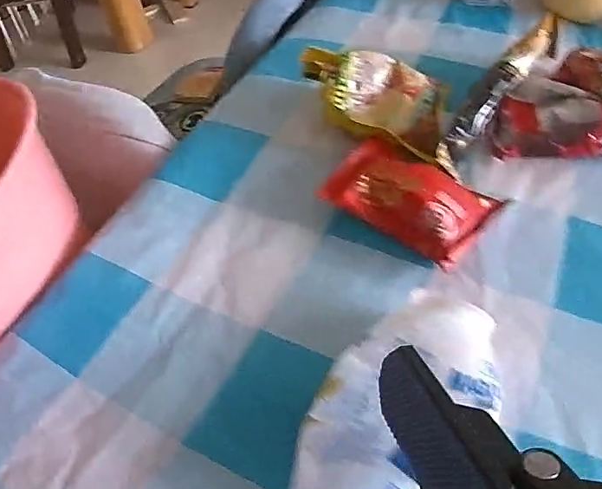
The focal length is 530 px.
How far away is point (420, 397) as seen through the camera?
101 mm

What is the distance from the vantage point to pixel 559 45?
0.343 meters

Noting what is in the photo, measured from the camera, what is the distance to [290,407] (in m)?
0.194

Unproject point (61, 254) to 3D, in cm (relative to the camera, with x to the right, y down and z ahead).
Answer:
(-12.5, 0.6, 26.1)

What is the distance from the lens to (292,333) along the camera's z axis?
216mm

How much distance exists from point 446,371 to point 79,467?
0.457ft

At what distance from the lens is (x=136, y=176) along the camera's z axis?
31.3cm

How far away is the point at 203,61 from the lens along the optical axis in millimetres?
749

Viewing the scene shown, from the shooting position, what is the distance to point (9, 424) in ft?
0.628

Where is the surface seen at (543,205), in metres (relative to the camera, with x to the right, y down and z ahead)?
(0.123, -0.017, 0.247)

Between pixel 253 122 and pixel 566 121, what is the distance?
7.16 inches

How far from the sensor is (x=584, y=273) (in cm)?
21.9

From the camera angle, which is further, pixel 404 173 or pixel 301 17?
pixel 301 17

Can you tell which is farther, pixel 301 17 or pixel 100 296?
pixel 301 17

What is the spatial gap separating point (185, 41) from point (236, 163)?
1225 mm

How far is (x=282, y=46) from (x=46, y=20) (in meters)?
1.654

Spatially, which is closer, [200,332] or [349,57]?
[200,332]

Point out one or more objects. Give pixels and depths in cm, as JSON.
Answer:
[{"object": "white crumpled package", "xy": [357, 468], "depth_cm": 14.7}, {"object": "dark red wrapper", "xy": [582, 113], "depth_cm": 25.0}, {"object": "yellow-green wrapper", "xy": [374, 87], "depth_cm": 27.8}]
